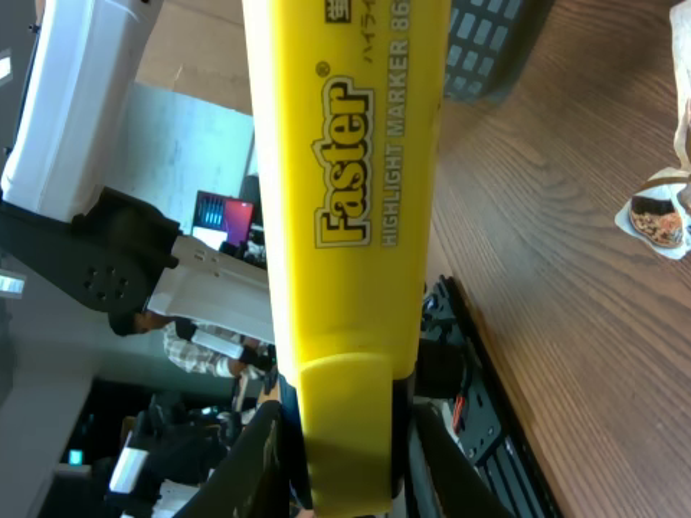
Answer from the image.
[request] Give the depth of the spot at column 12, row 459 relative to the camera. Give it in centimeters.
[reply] Maybe 330.1 cm.
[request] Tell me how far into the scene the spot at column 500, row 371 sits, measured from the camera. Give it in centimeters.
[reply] Its depth is about 50.0 cm.
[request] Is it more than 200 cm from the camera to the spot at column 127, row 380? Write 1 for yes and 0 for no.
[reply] 1
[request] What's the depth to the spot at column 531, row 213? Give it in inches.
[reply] It's 20.1 in away.
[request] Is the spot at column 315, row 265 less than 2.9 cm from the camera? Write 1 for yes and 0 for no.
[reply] 0
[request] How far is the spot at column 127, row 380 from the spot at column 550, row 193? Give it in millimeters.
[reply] approx 3899 mm
